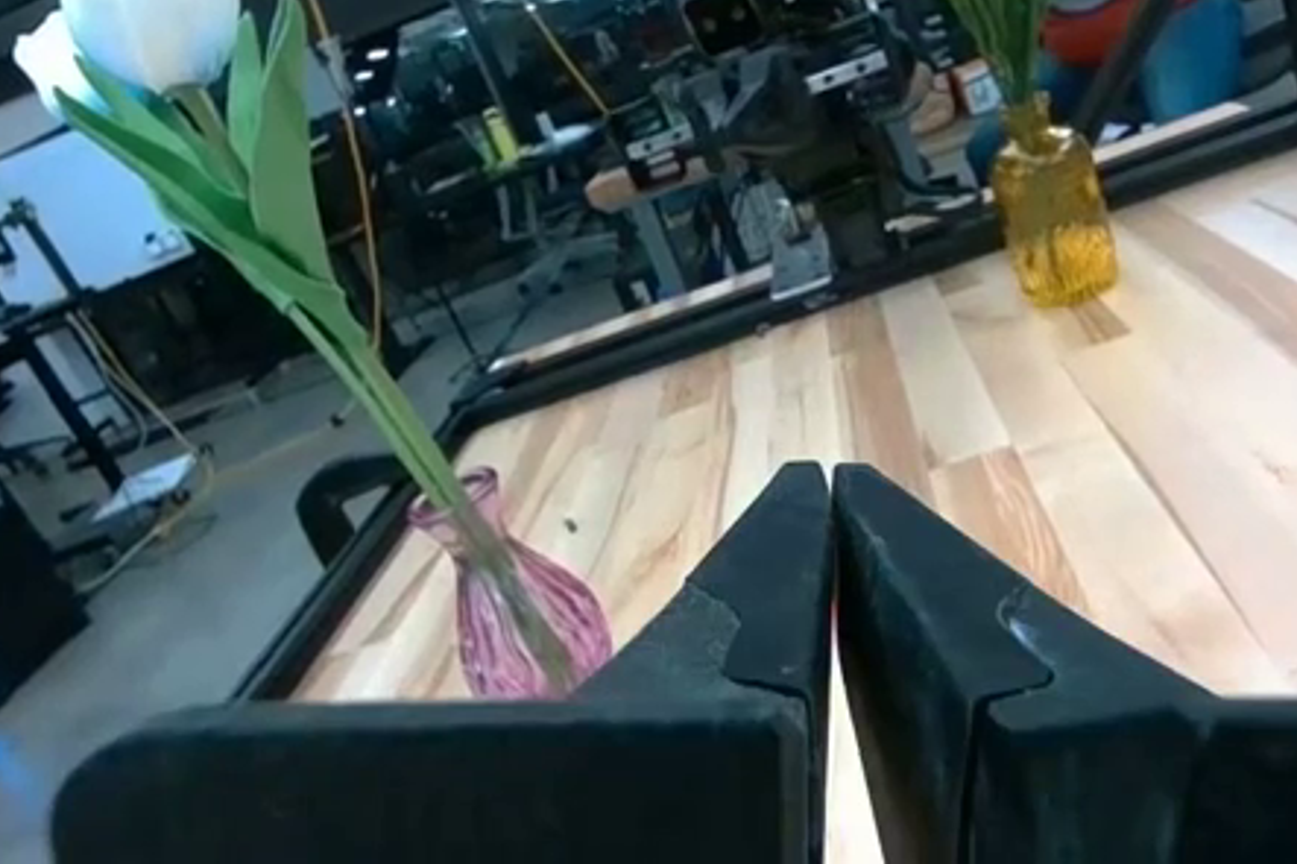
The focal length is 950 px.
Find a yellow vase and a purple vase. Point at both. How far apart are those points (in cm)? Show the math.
Yellow vase: pixel (1043, 180), depth ~ 57.8 cm
Purple vase: pixel (505, 675), depth ~ 37.8 cm
Offset in the image plane ~ 36.3 cm
Depth offset = 57.8 - 37.8 = 20.0 cm
Total distance = sqrt(offset in the image plane**2 + depth offset**2) = sqrt(36.3**2 + 20.0**2) = 41.4 cm
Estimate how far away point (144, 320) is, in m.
4.951
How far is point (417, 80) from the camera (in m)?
4.562
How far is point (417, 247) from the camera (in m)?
4.841
